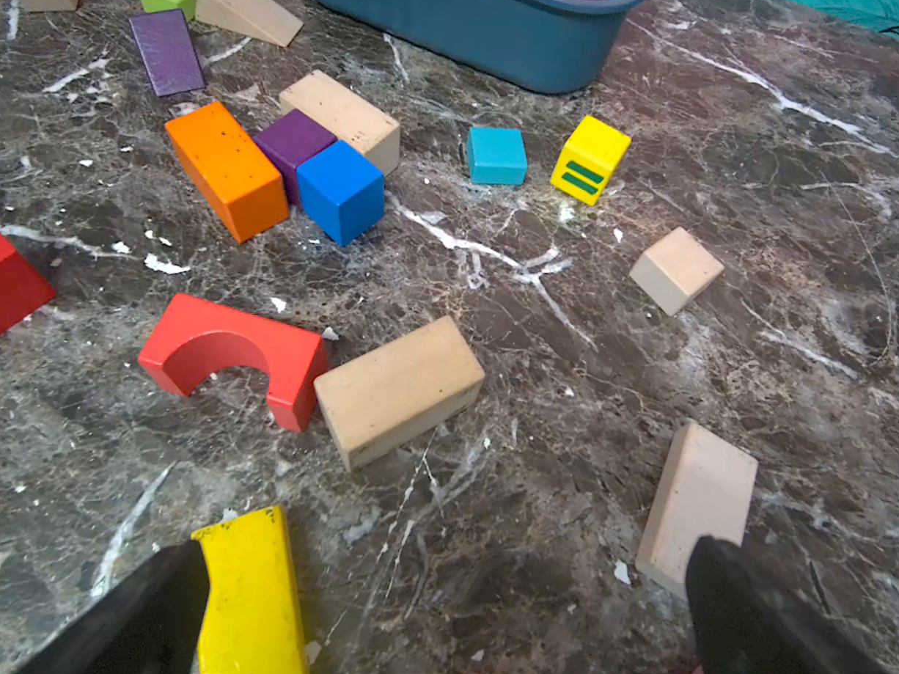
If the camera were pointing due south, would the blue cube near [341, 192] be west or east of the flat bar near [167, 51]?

west

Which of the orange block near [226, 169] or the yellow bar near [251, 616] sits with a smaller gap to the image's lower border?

the yellow bar

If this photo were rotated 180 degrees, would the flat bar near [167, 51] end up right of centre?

yes

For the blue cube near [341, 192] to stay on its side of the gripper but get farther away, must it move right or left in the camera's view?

left

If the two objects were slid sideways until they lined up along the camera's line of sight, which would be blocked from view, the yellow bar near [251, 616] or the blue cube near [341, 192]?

the blue cube

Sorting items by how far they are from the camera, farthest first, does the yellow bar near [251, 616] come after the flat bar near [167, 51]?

yes

